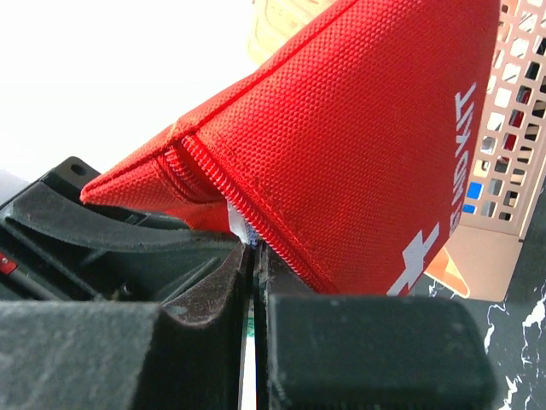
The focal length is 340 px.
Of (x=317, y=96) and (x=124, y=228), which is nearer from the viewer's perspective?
(x=317, y=96)

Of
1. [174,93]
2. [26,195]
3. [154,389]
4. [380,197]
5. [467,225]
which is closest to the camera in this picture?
[154,389]

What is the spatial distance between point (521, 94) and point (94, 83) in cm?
60.1

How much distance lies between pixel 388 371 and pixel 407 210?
103 millimetres

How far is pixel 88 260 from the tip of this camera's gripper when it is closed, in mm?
76

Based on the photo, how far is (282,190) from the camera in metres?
0.090

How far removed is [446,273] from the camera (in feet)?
1.272

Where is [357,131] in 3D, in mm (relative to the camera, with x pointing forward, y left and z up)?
(98, -24, 22)

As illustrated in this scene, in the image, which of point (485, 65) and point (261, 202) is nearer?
point (261, 202)

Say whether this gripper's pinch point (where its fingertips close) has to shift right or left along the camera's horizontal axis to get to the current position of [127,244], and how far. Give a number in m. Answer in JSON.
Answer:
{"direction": "left", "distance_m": 0.055}

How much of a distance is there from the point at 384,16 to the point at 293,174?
0.053 metres

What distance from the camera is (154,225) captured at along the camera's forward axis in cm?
16.3

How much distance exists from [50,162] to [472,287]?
0.653 m

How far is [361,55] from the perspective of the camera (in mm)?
93

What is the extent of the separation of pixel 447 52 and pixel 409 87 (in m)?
0.021

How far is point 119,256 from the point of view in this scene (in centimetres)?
15.6

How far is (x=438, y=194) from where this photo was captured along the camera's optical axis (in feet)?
0.449

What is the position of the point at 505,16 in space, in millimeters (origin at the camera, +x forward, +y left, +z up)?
(274, -191, 158)

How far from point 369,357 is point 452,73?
0.382ft

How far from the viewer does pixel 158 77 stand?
57.9 centimetres

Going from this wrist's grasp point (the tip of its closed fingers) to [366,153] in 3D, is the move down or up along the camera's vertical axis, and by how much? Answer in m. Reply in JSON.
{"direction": "up", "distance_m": 0.033}

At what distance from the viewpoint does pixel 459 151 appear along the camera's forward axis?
13.8cm

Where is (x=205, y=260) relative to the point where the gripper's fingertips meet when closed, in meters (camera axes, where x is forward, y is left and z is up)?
(0.012, 0.025, -0.008)

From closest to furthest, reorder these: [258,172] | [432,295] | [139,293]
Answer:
[258,172]
[139,293]
[432,295]

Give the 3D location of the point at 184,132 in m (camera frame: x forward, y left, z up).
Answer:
(0.086, 0.023, 0.019)

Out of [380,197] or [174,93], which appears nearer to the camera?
[380,197]

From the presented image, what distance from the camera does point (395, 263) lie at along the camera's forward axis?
0.131 meters
